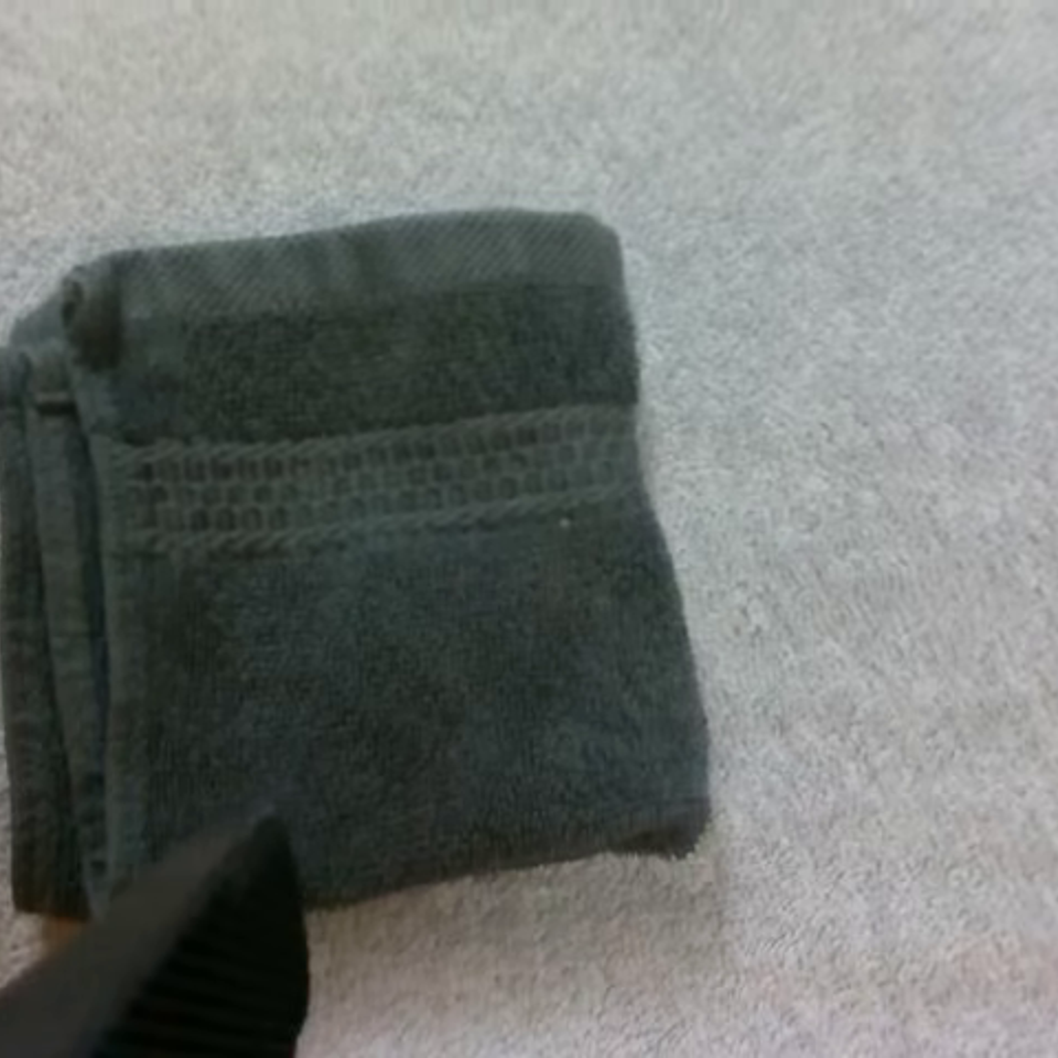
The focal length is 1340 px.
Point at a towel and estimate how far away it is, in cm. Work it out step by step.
Pixel: (338, 578)
Opposite edges: (293, 236), (369, 893)
Apparent span = sqrt((369 - 293)^2 + (893 - 236)^2) = 661 px
Real span ≈ 15.0 cm
Distance = focal length * real span / apparent span = 1340 * 15.0 / 661 = 30.4 cm
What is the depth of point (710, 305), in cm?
34.8
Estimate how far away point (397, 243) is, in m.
0.310
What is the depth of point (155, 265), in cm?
30.5
